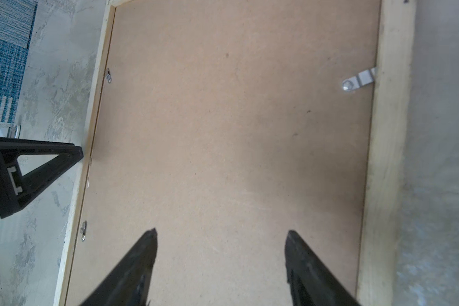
With 20 cm more along my pointing direction, would I still be short of the backing near (232,106)? Yes or no? no
which way to nudge the arm for the backing near (232,106), left or right right
